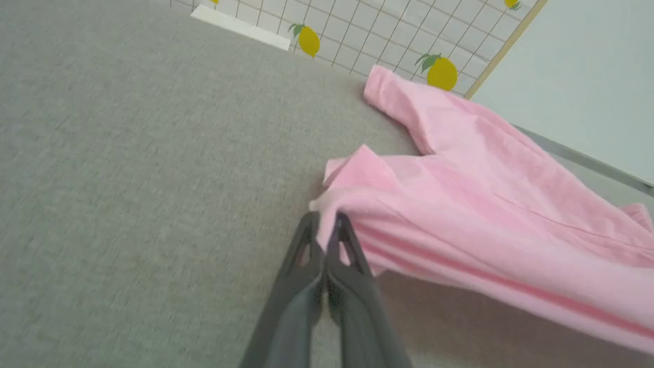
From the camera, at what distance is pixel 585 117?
3.733 ft

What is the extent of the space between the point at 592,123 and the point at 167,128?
4.471ft

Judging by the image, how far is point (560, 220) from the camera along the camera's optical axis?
10.78 inches

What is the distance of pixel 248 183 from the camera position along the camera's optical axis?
199 mm

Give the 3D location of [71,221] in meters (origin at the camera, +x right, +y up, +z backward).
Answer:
(-0.115, -0.017, -0.147)

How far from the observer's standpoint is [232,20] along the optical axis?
76.8 cm

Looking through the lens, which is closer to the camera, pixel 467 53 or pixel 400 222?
pixel 400 222

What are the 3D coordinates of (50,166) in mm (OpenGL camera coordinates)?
(-135, 9, -161)

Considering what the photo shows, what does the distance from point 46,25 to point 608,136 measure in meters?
1.493

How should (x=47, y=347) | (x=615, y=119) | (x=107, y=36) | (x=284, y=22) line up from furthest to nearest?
(x=615, y=119)
(x=284, y=22)
(x=107, y=36)
(x=47, y=347)

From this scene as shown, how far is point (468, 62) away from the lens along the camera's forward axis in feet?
2.708

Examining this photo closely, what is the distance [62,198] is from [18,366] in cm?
7.3

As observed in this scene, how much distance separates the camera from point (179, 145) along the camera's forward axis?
0.198m

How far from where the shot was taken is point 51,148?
16.7 centimetres

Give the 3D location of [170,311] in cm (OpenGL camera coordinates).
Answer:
(-6.6, -5.4, -14.0)

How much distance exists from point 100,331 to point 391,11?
793 mm

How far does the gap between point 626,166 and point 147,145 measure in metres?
1.612

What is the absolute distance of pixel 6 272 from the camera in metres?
0.125

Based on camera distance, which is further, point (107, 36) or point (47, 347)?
point (107, 36)

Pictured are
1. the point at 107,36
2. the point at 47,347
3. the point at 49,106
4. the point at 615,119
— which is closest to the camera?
the point at 47,347

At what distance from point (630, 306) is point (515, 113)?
1122 mm

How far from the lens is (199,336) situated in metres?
0.138

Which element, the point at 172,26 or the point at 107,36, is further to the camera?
the point at 172,26
